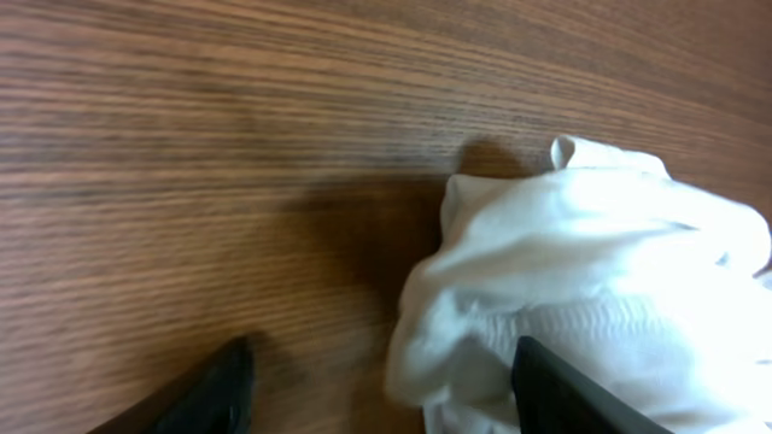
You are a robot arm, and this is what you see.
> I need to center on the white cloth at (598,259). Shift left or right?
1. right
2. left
1.
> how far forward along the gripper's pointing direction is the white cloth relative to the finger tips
9 mm
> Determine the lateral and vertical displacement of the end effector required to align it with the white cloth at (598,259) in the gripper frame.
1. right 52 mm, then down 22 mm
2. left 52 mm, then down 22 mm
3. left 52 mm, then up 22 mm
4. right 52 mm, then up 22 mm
4.
